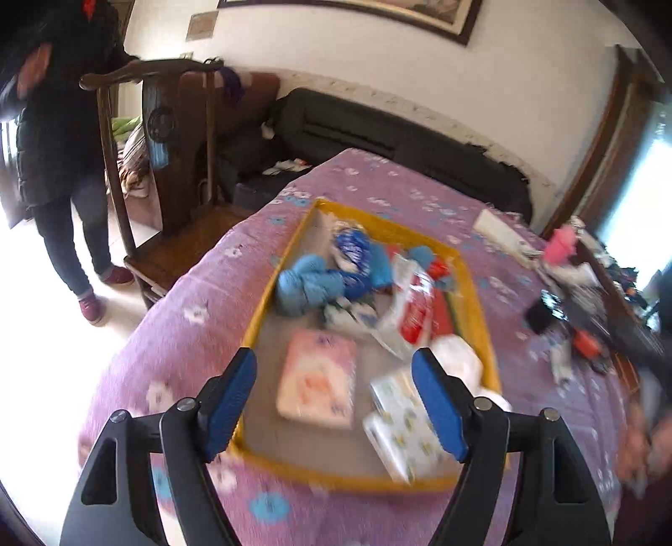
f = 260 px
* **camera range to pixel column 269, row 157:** 1318 mm
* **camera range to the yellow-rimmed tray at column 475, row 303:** 287 mm
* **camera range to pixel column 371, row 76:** 1304 mm
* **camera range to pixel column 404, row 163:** 1420 mm
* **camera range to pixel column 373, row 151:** 1425 mm
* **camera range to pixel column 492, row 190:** 1388 mm
